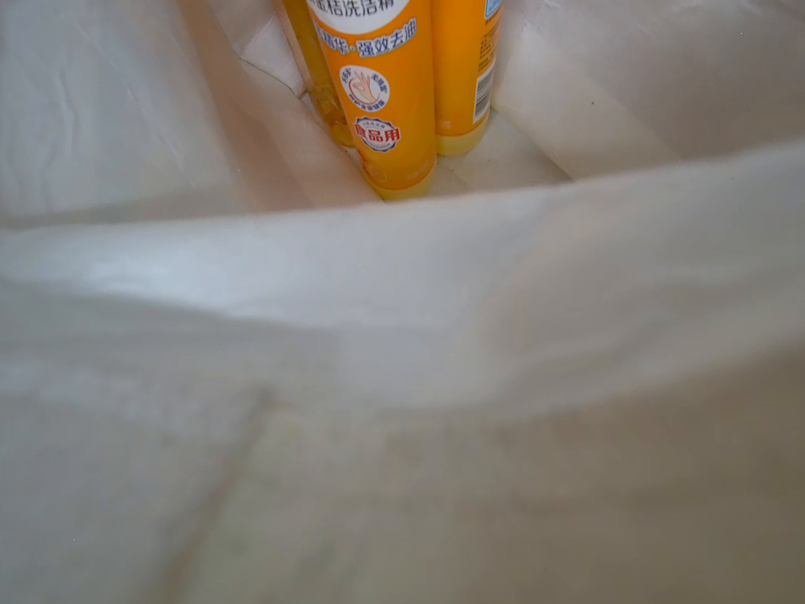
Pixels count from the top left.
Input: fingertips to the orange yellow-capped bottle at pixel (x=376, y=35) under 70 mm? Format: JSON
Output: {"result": false}
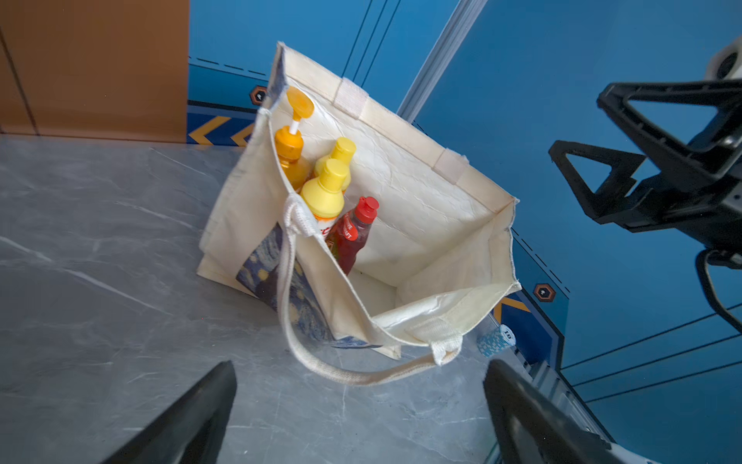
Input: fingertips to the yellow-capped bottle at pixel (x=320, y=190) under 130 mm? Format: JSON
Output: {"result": false}
